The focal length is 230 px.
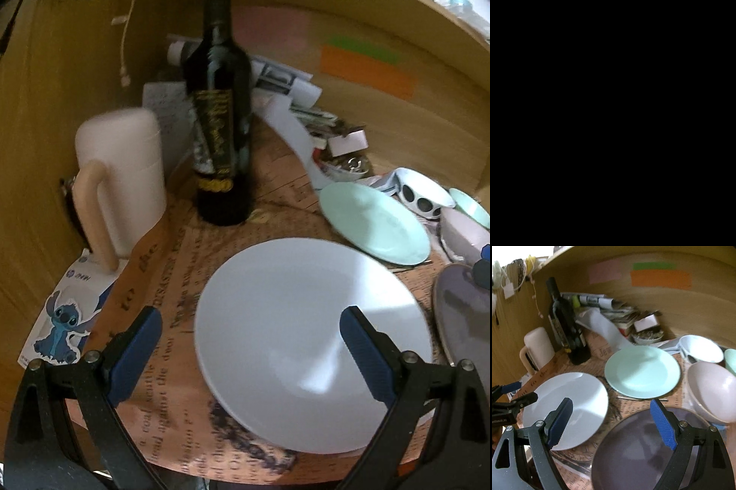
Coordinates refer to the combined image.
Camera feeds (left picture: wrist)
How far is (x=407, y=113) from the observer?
0.328 metres

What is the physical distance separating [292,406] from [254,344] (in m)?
0.056

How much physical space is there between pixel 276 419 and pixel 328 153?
38.8cm

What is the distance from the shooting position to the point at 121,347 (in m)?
0.074

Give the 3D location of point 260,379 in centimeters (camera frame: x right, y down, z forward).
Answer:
(1.0, 9.4, 14.0)

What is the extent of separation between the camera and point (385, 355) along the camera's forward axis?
67 mm

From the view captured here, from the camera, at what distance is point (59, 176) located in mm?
148

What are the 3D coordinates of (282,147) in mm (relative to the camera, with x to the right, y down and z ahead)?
(47, -126, 275)

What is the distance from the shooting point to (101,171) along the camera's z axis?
145 millimetres

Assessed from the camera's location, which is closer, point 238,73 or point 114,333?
point 114,333

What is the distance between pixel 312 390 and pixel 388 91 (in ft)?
1.631

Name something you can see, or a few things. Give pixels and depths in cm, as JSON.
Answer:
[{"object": "white plate", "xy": [308, 320], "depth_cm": 18.4}, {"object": "table", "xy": [161, 264], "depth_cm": 23.2}, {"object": "dark bottle", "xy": [221, 124], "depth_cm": 20.2}, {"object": "cream mug", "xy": [119, 177], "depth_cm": 16.5}]

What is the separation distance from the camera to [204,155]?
22.7 cm

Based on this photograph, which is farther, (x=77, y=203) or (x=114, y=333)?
(x=114, y=333)

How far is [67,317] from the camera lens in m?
0.144

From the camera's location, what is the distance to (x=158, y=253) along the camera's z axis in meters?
0.229

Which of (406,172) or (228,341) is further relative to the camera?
(406,172)

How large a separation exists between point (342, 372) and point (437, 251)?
10.75 inches
